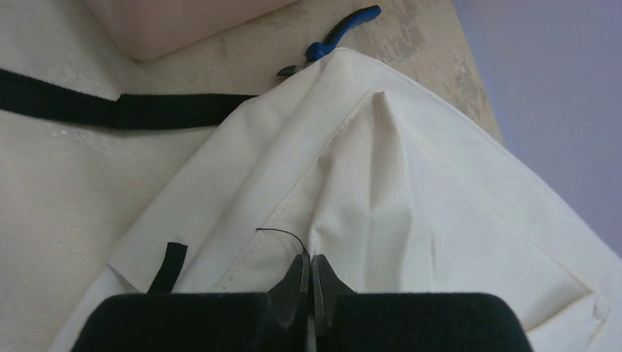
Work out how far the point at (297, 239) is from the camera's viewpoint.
17.7 cm
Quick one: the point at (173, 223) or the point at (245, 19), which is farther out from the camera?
the point at (245, 19)
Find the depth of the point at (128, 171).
23.0 cm
